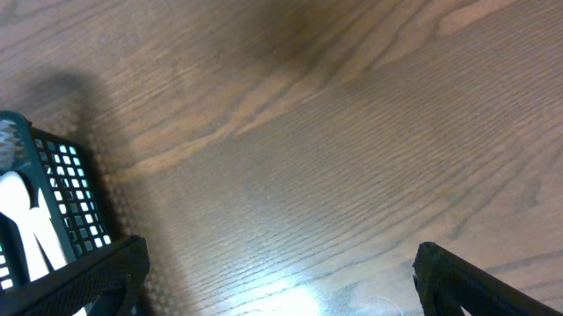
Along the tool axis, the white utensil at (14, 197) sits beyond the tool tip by 181 mm.
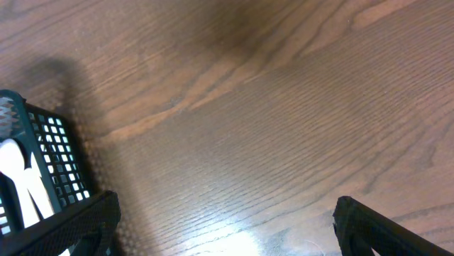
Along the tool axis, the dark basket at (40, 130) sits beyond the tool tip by 151 mm.
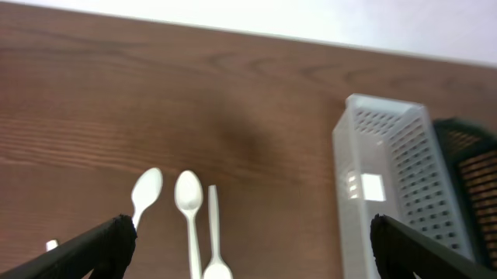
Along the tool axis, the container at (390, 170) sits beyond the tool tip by 291 mm.
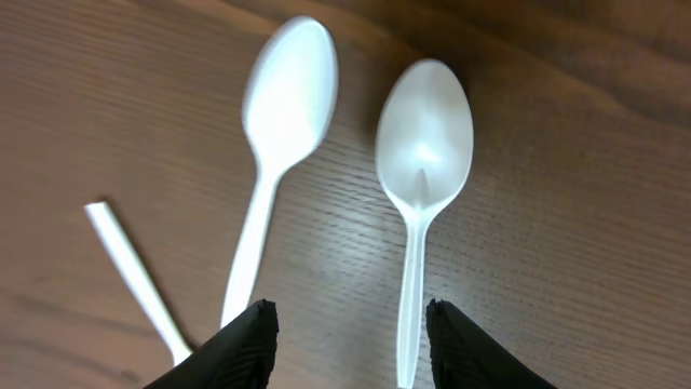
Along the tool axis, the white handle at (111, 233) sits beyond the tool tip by 96 mm.
